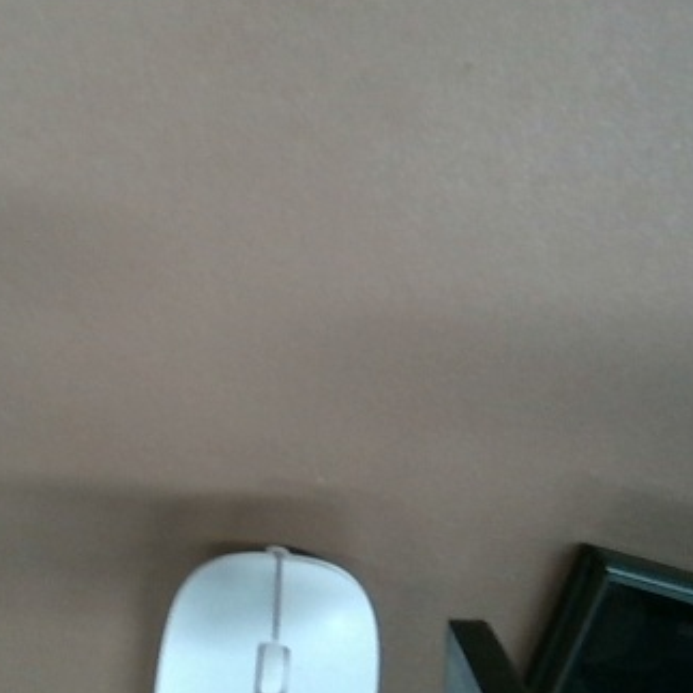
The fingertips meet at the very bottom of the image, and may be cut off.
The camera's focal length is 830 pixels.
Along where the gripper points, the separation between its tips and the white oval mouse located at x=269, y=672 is 30 mm.
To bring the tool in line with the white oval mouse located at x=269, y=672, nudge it right.
